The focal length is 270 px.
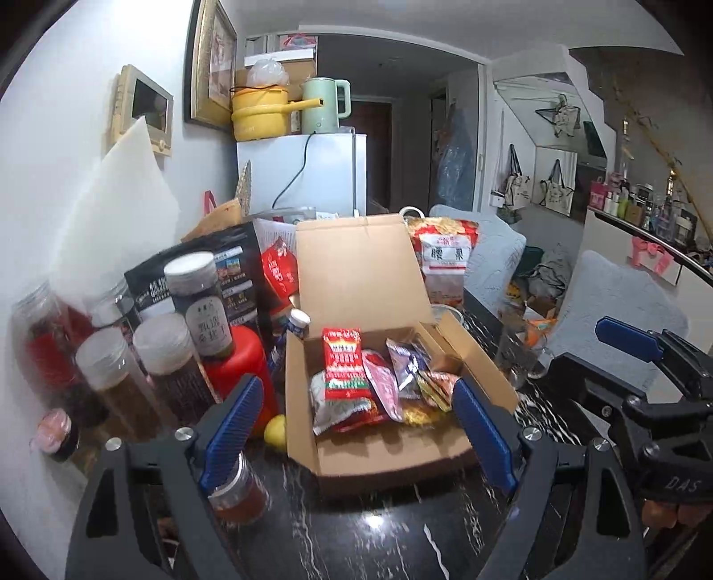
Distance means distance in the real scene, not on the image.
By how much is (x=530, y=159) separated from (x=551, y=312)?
4.241 feet

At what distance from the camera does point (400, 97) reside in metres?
2.963

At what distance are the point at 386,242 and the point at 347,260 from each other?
3.60 inches

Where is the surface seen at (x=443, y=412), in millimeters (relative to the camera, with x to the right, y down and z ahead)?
(132, 166, 374)

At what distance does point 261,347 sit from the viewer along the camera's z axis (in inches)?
13.42

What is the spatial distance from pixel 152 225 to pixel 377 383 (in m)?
0.484

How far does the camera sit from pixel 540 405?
15.43 inches

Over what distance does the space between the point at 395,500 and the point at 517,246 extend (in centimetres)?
67.7

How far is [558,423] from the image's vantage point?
349mm

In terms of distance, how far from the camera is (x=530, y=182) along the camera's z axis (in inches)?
72.31

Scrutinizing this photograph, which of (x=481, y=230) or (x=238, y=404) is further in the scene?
(x=481, y=230)

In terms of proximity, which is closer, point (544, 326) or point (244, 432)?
point (244, 432)

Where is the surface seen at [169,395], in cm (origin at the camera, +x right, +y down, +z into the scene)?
(-17.9, 9.0, 20.8)

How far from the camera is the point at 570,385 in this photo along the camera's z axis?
9.2 centimetres

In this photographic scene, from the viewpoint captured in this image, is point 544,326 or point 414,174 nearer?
point 544,326

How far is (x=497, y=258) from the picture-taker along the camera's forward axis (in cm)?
73.0

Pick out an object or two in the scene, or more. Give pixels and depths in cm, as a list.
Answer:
- red spicy-strip packet [346, 366]: 37.1 cm
- pink rose packet [381, 388]: 39.1 cm
- small jar [241, 491]: 21.3 cm
- black bag [232, 277]: 37.7 cm
- lemon [275, 431]: 32.6 cm
- red canister [236, 357]: 30.2 cm

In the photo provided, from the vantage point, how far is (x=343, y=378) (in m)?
0.353
